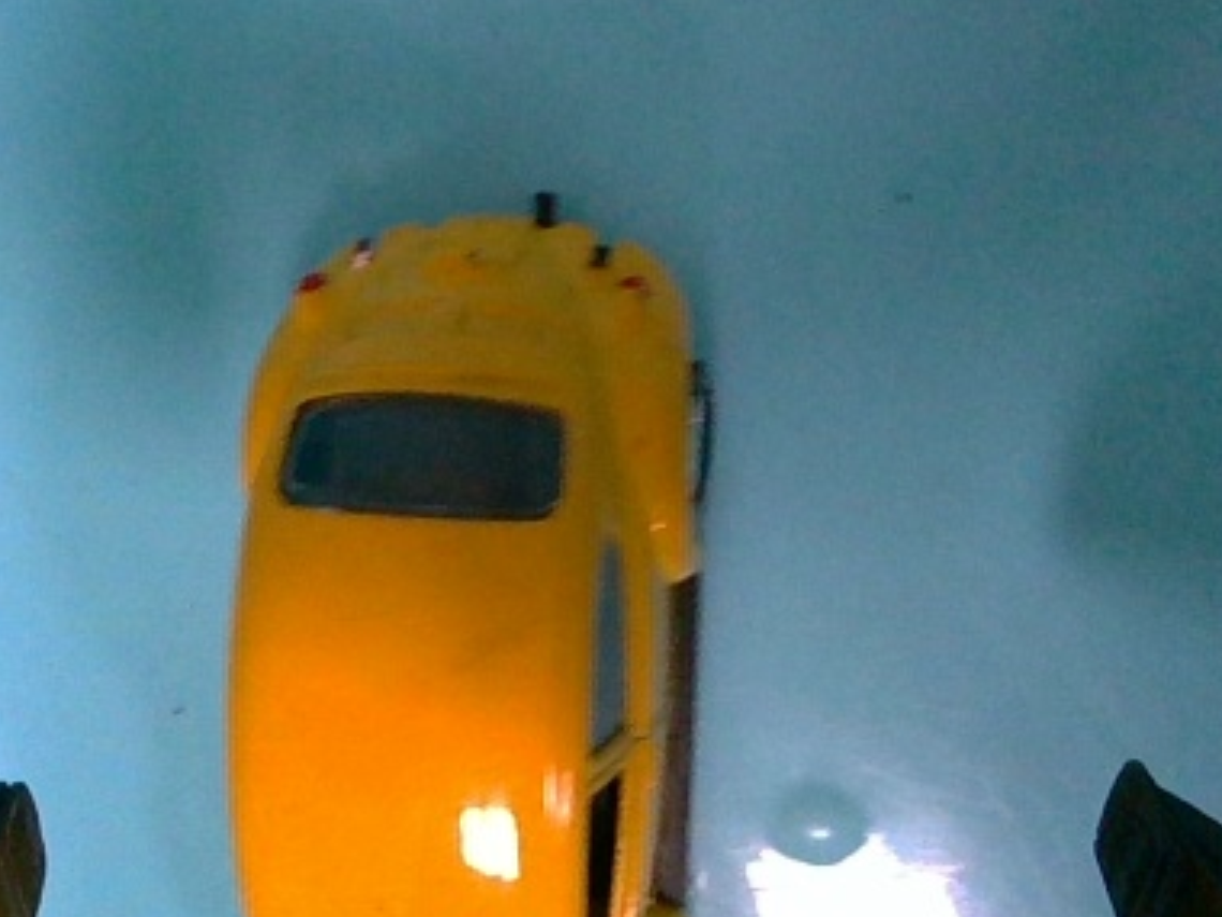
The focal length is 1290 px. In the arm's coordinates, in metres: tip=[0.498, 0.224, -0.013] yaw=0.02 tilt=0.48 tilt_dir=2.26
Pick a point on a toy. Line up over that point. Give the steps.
Toy: at (464, 680)
Spot straight below the gripper: (546, 792)
Gap right in the image ≈ -0.007 m
Gap up in the image ≈ 0.009 m
Image right, in the arm's axes = (cos(yaw), sin(yaw)) = (cos(0.02), sin(0.02)) = (1.000, 0.020)
Image up, in the arm's axes = (-sin(yaw), cos(yaw)) = (-0.020, 1.000)
Move = gap right · image right + gap up · image up = -0.007 · (1.000, 0.020) + 0.009 · (-0.020, 1.000) = (-0.007, 0.009) m
Target = tip + move = (0.498, 0.224) + (-0.007, 0.009) = (0.491, 0.233) m
Distance to move = √((-0.007)² + 0.009²) = 0.011 m
Lined up already (within 0.02 m)? 0.011 < 0.02, so yes
